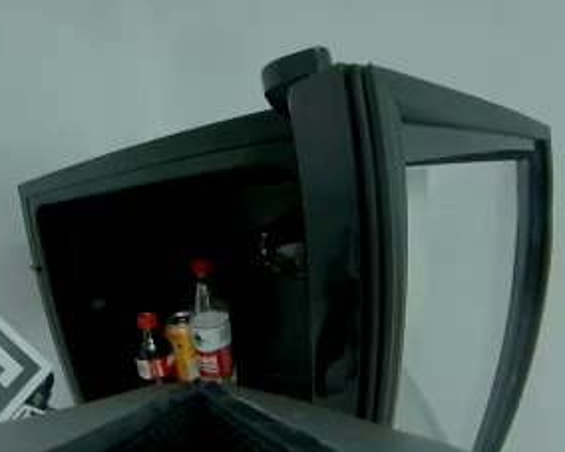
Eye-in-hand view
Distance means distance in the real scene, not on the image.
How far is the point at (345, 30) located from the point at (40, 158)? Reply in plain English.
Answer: Looks like 0.72 m.
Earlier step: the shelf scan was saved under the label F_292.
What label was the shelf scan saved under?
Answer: The shelf scan was saved under the label F_292.
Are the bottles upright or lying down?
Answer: Upright
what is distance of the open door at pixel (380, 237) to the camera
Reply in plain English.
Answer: Approximately 0.12 m.
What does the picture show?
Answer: A dark cabinet-like appliance with its glass-paned door open stands against a pale wall, with two bottles and a can inside.
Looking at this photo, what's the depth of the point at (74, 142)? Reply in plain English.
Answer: Approximately 0.64 m.
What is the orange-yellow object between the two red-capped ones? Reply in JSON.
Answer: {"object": "drink can"}
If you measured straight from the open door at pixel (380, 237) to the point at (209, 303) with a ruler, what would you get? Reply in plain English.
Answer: Close to 0.37 m.
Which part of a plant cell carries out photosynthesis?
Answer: The chloroplast
